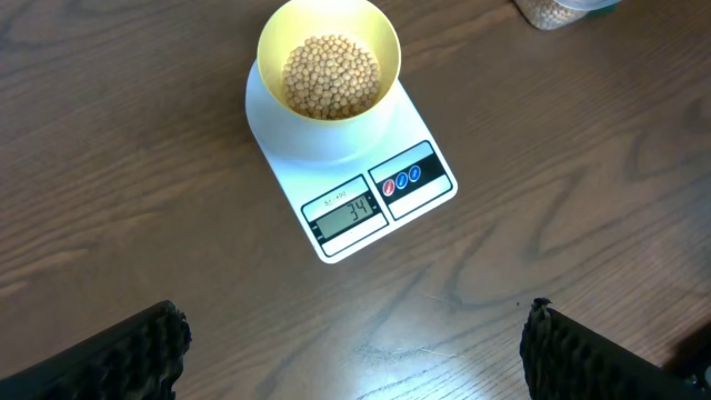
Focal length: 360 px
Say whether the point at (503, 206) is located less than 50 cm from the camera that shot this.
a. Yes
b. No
a
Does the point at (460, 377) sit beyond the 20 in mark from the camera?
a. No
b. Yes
a
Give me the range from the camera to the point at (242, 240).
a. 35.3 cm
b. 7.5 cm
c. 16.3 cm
a
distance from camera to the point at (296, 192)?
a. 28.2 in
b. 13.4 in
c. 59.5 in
b
